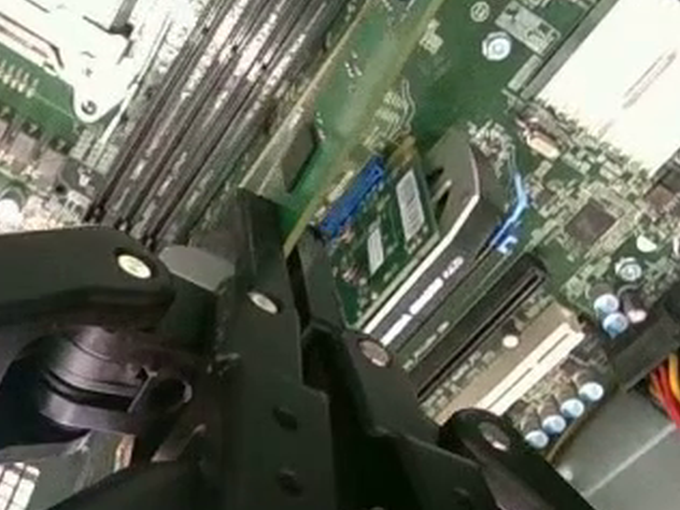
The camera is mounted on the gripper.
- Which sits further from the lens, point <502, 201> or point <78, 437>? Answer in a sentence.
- That's point <502, 201>.
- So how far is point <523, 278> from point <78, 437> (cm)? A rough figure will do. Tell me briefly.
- About 20cm.
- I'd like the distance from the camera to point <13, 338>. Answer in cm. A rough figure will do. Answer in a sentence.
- I'd say 9cm.
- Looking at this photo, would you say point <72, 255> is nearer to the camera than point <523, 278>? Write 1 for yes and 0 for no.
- 1
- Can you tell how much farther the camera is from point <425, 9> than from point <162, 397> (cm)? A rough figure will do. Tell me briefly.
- 4cm behind.
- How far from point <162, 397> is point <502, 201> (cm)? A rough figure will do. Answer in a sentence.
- That's roughly 13cm.
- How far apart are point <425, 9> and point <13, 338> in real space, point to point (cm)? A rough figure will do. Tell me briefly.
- Around 10cm, point to point.
